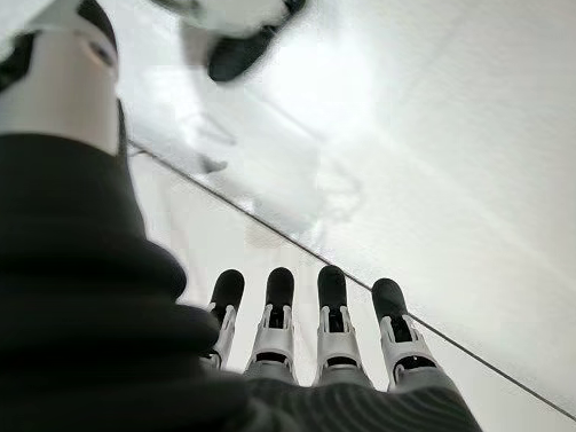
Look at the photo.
Relative to the camera, the point at (502, 269) sits at a depth of 687 mm.
The point at (419, 151) is at a depth of 627 mm.
Along the camera's viewing axis, the point at (254, 165) is 608 mm out.
